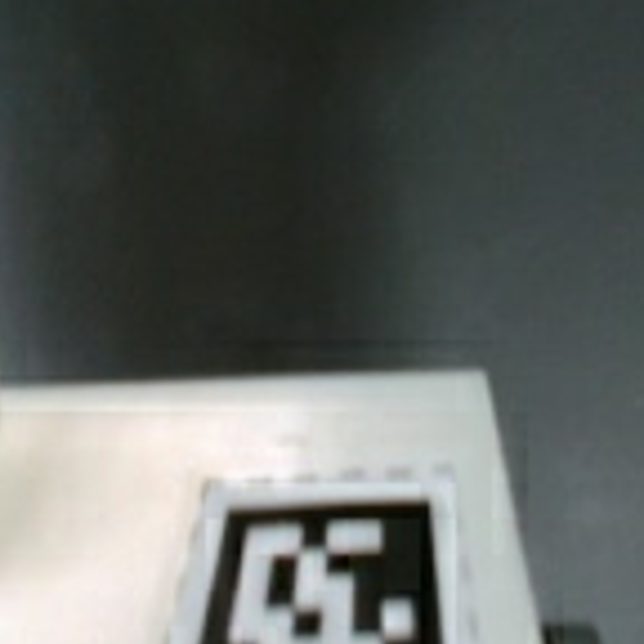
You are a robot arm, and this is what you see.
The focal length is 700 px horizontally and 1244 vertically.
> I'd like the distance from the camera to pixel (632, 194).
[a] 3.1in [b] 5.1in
b
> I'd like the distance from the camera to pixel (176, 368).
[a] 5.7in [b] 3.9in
a
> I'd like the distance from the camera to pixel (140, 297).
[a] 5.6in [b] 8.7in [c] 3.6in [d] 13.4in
a
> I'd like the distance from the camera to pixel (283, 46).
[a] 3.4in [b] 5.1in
b
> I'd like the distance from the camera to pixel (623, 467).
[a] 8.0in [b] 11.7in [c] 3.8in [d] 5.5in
d
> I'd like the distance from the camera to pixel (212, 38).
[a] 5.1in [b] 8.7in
a
